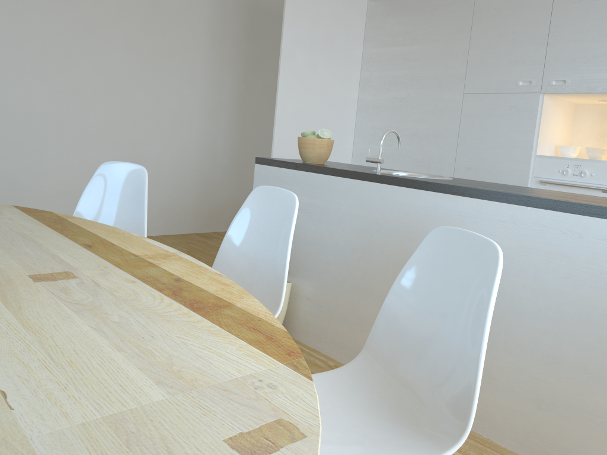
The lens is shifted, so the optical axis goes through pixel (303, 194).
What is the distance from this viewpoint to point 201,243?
504cm

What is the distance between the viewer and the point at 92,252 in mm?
1405

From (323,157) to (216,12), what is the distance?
10.1 ft

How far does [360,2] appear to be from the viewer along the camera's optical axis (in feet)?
15.6

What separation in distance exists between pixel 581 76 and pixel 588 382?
2374mm

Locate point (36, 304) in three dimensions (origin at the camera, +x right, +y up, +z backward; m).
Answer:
(-0.50, -0.21, -0.99)

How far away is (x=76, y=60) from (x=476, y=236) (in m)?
4.20

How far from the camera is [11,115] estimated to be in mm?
4200

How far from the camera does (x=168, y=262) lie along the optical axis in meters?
1.37

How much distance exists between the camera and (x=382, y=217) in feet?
7.88

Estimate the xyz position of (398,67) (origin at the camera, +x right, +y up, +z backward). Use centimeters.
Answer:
(83, 110, -455)

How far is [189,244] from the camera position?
194 inches

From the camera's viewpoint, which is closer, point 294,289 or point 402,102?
point 294,289

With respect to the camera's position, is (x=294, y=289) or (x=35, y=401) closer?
(x=35, y=401)

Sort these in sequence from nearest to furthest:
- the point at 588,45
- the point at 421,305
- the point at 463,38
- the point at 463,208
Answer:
the point at 421,305 < the point at 463,208 < the point at 588,45 < the point at 463,38

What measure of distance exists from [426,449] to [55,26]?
14.5 feet

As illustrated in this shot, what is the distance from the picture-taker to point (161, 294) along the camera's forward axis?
1112 millimetres

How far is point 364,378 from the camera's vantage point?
4.46ft

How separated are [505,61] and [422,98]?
75 cm

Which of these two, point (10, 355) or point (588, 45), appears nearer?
point (10, 355)

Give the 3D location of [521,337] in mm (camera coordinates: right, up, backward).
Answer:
(799, -525, -1924)

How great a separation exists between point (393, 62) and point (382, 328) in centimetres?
359

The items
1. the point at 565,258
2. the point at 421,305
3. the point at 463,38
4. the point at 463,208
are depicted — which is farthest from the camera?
the point at 463,38
